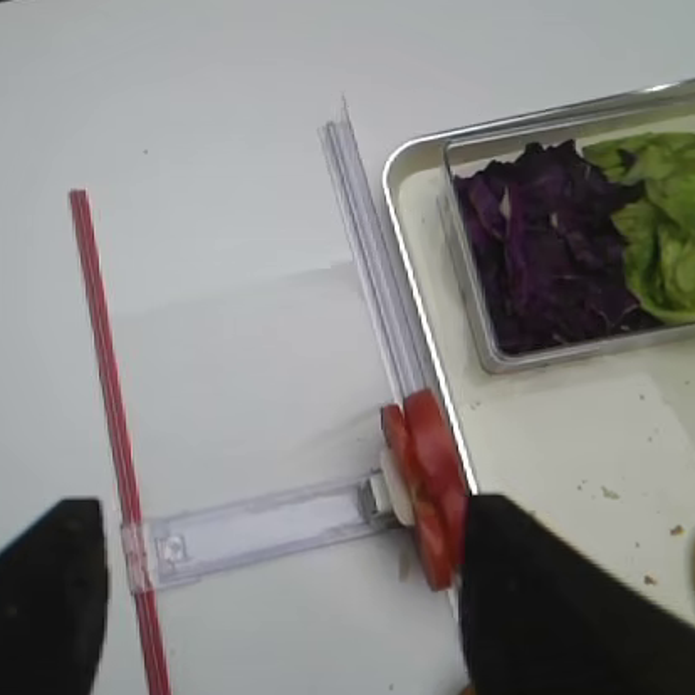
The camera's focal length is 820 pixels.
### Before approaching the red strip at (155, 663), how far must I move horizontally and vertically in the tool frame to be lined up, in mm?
64mm to the left, then 236mm down

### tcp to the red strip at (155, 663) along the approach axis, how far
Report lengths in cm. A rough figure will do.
25cm

